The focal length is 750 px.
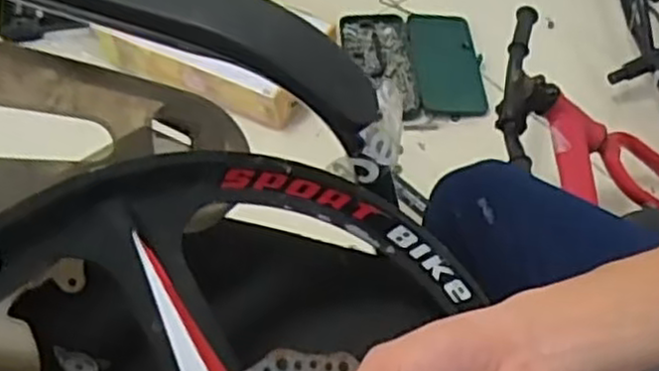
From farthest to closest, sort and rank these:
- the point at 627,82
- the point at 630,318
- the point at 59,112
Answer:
the point at 627,82 → the point at 59,112 → the point at 630,318

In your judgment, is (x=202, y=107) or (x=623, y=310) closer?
(x=623, y=310)

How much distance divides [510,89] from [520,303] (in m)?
0.682

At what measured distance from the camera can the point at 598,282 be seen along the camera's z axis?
35.6cm

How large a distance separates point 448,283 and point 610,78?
870 mm

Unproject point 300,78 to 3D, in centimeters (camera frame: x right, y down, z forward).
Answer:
(-1.6, -6.3, 45.6)

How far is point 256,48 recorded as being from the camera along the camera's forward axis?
44.7 cm

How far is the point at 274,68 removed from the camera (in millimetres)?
452

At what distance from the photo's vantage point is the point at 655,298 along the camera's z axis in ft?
1.117

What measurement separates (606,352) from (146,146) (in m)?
0.335

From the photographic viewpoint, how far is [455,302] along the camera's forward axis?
20.94 inches

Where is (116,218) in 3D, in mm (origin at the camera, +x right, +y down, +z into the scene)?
(-115, 19, 437)

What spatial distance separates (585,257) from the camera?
551 millimetres

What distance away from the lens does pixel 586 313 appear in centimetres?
34.7

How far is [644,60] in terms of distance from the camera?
124.9cm

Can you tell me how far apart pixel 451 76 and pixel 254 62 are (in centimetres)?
92.0

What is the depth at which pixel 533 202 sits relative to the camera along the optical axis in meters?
0.599

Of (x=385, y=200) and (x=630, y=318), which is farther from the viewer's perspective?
(x=385, y=200)

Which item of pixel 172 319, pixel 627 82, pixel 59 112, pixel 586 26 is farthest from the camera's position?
pixel 586 26

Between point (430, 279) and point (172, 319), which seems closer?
point (172, 319)

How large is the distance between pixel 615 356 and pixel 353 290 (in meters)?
0.238

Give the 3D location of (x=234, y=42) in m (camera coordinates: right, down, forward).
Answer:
(-0.053, -0.082, 0.451)

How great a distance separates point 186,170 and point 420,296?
189 mm
